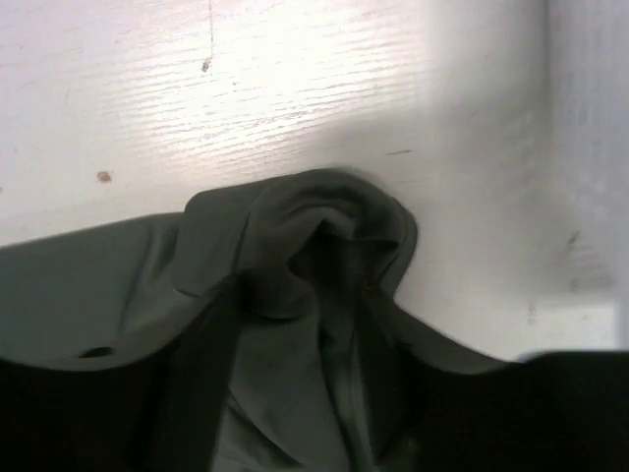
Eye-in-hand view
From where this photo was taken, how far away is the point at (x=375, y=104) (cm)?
~17.3 cm
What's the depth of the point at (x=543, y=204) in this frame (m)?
~0.184 m
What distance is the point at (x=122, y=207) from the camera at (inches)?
~7.5 in
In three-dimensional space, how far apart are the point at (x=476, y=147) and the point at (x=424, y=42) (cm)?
~5.2 cm
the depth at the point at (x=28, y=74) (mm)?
~174 mm
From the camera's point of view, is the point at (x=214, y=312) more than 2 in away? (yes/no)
yes
